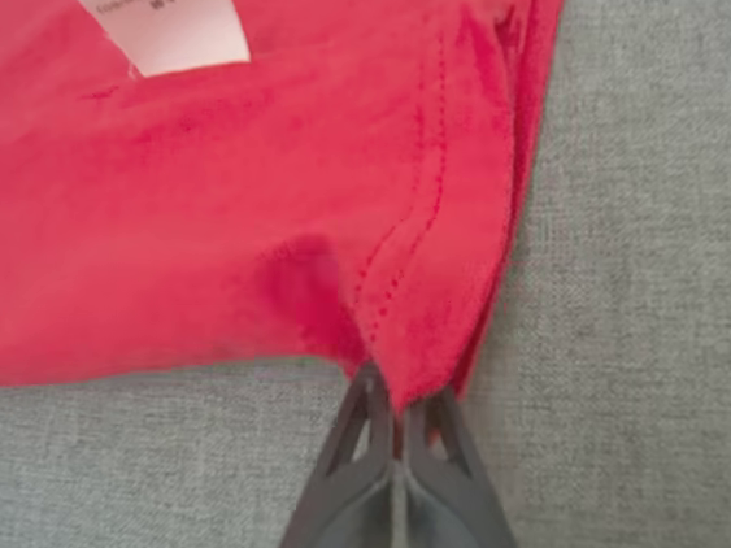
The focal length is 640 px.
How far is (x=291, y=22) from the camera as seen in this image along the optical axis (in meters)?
0.152

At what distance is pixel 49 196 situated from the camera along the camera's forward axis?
15.6 cm

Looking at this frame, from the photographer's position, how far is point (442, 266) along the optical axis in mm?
109

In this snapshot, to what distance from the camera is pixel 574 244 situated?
11.1 centimetres

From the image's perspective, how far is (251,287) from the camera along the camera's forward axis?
0.405 ft

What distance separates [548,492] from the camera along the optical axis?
97mm

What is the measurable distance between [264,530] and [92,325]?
56mm

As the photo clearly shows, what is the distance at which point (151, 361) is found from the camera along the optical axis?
0.433ft

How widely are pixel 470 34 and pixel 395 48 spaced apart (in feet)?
0.054

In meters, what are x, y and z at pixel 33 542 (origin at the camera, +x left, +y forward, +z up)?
(0.066, 0.128, -0.053)

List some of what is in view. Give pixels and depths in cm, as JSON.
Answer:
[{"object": "garment", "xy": [46, 198], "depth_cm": 15.6}]

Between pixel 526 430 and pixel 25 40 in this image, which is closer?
pixel 526 430

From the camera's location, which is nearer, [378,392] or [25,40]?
[378,392]

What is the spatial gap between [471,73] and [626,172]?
3.6 centimetres

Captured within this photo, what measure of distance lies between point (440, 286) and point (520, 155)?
33 mm

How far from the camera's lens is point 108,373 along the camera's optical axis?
0.136 m

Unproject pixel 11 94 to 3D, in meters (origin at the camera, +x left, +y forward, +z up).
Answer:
(0.094, 0.178, 0.048)

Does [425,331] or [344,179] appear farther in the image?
[344,179]
